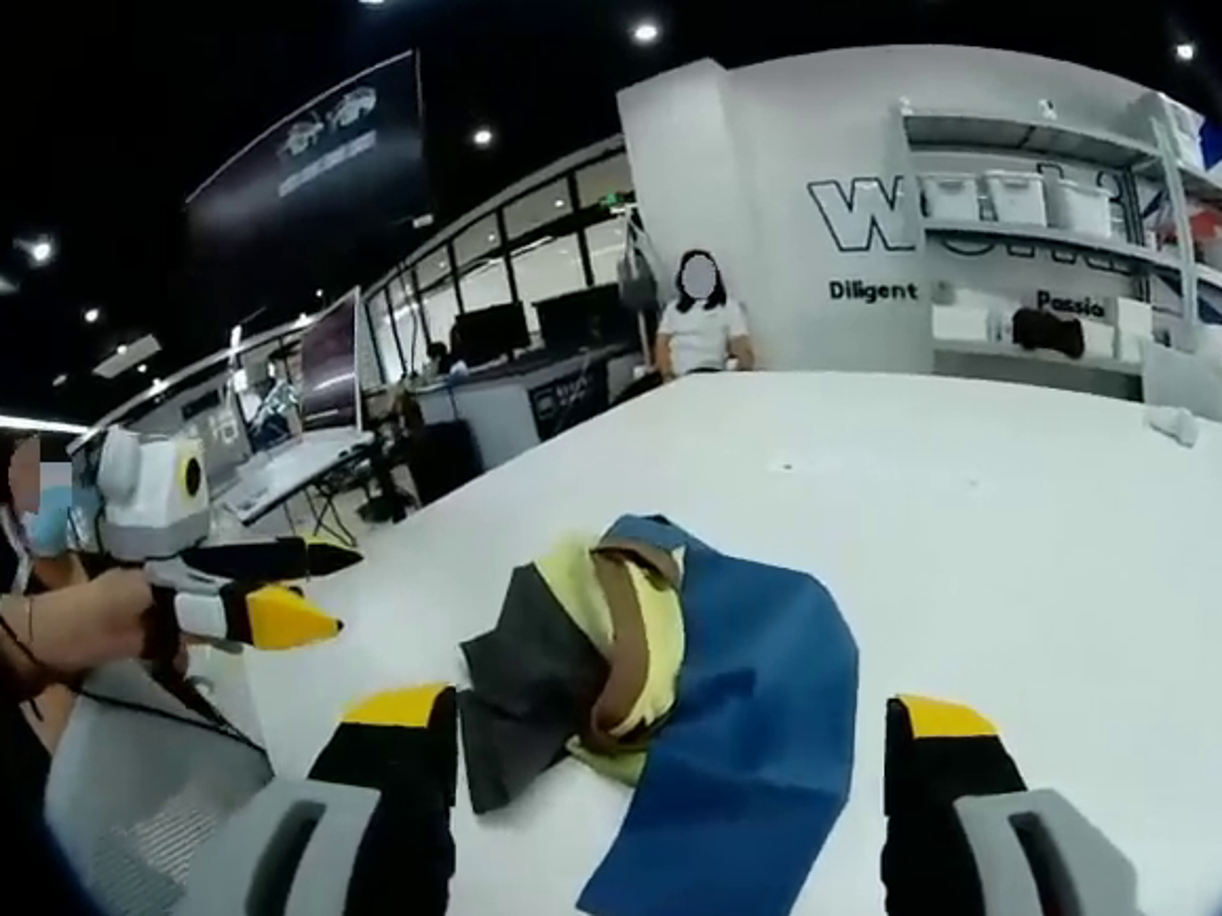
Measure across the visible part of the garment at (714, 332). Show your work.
Physical size ≈ 38.8 cm
Endpoints: (672, 338), (746, 328)
Size in the image = sqrt((746 - 672)^2 + (338 - 328)^2) = 75 px
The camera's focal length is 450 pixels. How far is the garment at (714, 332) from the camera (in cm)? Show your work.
Distance from the camera = focal length * physical size / size in the image = 450 * 38.8 / 75 = 232.8 cm
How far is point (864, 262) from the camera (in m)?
2.07
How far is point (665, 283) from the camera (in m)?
2.44
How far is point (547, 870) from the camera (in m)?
0.16
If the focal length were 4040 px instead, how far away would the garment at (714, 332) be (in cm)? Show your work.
Distance from the camera = focal length * physical size / size in the image = 4040 * 38.8 / 75 = 2090.0 cm
